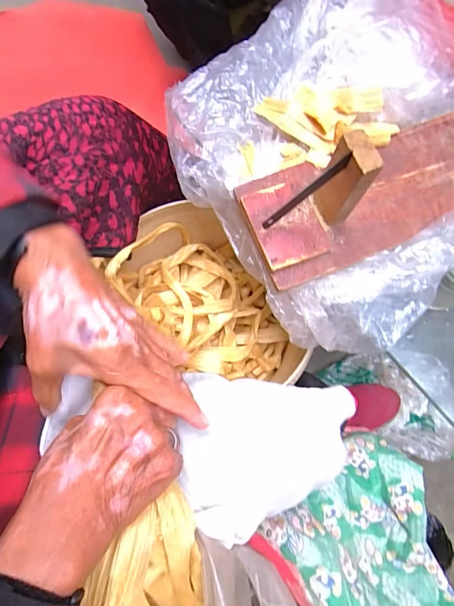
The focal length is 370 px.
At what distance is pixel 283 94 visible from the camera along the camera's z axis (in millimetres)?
410

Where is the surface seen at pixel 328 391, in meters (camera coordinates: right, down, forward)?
(0.103, 0.090, 0.378)

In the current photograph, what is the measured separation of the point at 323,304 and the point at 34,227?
0.253 meters

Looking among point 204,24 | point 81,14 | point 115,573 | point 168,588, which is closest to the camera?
point 115,573

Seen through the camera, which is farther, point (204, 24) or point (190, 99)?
point (204, 24)

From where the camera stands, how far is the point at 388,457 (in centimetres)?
62.8

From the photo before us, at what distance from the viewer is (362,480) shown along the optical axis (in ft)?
2.091

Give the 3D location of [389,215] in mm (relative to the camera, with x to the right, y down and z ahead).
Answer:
(166, -89, 382)

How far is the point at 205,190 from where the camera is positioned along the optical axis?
0.418m

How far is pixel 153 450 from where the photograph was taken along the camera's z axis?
248 mm

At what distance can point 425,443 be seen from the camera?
716 millimetres

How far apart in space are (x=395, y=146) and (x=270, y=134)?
0.136 metres

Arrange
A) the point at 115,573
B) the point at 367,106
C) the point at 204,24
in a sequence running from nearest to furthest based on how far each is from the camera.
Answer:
the point at 115,573 < the point at 367,106 < the point at 204,24

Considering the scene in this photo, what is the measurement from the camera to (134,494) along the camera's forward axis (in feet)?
0.780

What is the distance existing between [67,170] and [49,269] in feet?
0.637

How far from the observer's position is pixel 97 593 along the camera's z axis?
0.240 metres

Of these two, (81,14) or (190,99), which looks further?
(81,14)

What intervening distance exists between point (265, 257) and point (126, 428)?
0.198 metres

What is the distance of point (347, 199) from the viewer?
1.074 feet

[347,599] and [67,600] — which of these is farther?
[347,599]

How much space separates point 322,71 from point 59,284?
0.359m

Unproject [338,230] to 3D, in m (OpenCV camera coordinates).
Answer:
(0.112, -0.073, 0.377)

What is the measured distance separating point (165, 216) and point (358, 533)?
0.581 m
